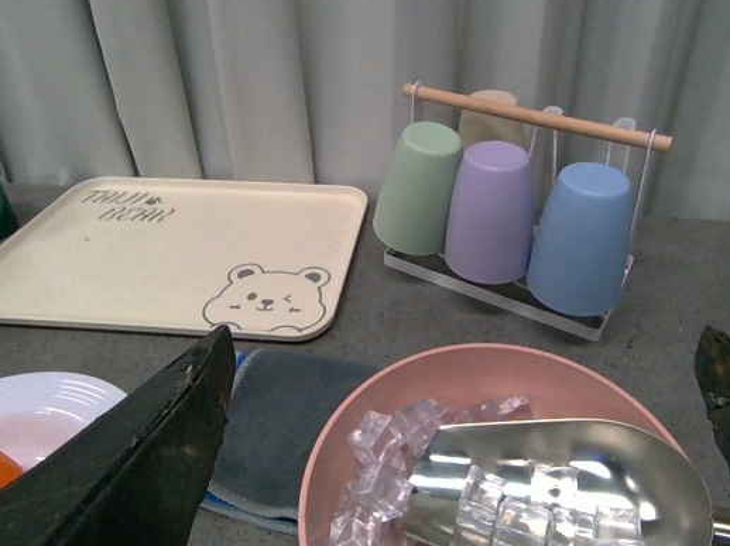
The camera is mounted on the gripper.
Query: You're looking through the wrist camera. How would you move to aim straight at the pink bowl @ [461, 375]?
Result: Right: 2.6 centimeters, then down: 20.1 centimeters
Query: Tell me the sideways distance I'd have to cover to line up with the scoop.
Result: Right: 10.4 centimeters
Query: Give the along-axis distance from the fingertip plane to the scoop.
Result: ~10.4 centimeters
